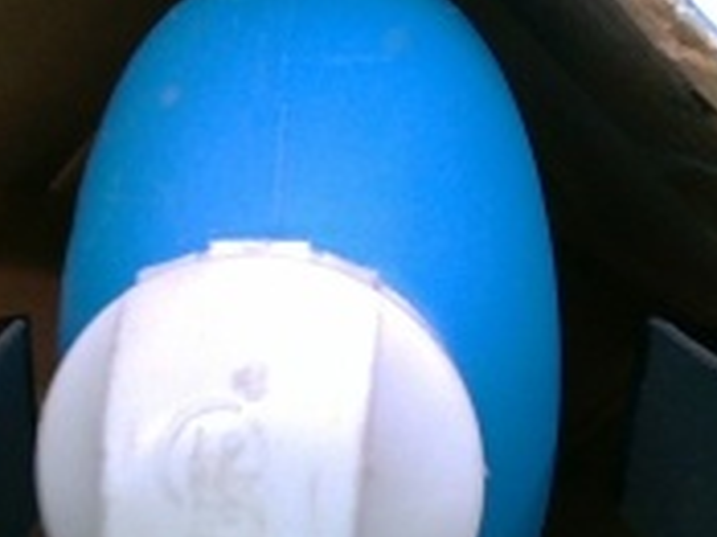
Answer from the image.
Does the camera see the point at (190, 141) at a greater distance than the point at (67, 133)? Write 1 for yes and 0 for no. 0
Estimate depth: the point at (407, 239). The range from the camera to the point at (407, 239) is 7.2 cm.
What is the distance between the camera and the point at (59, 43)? The point at (59, 43) has a depth from the camera of 17.3 cm.
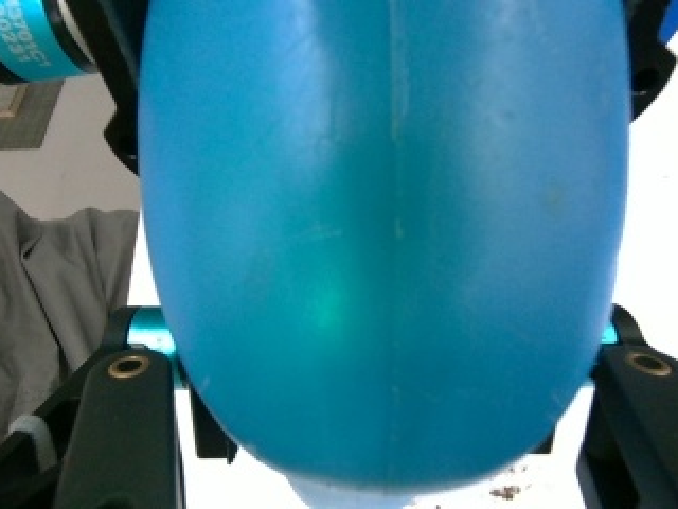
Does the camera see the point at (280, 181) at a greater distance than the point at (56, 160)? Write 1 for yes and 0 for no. 0
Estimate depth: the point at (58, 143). The range from the camera to the point at (58, 143) is 130.9 cm.
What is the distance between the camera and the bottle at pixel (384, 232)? The bottle at pixel (384, 232) has a depth from the camera of 5.2 cm.
